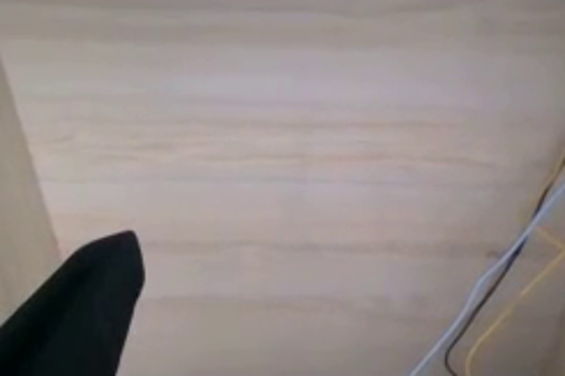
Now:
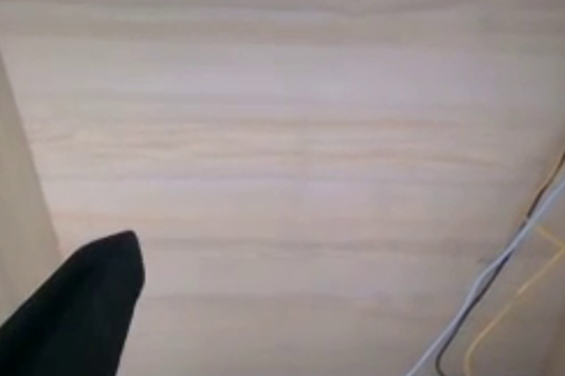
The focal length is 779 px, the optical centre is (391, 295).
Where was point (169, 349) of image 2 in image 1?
[169, 351]
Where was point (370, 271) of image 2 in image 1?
[370, 273]
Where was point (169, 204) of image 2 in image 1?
[168, 205]
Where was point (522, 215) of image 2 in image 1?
[523, 217]
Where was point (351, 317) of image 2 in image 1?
[352, 319]
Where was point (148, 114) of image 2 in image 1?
[148, 116]
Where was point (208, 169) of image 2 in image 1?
[208, 171]
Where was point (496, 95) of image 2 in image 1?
[497, 97]
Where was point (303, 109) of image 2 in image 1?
[303, 111]
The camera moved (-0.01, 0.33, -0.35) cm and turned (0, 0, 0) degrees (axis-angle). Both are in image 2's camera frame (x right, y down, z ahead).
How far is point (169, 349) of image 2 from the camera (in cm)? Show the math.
Match in image 1: (169, 351)
Lens distortion: small
With the camera's turn undone = (169, 351) rotated by (0, 0, 0) degrees = (169, 351)
Shift in y = 351 - 349 = 2 px, too small to triangulate
Depth ≈ 121.8 cm
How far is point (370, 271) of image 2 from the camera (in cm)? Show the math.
Match in image 1: (370, 273)
Lens distortion: small
With the camera's turn undone = (370, 273) rotated by (0, 0, 0) degrees = (370, 273)
Shift in y = 273 - 271 = 2 px, too small to triangulate
Depth ≈ 112.7 cm
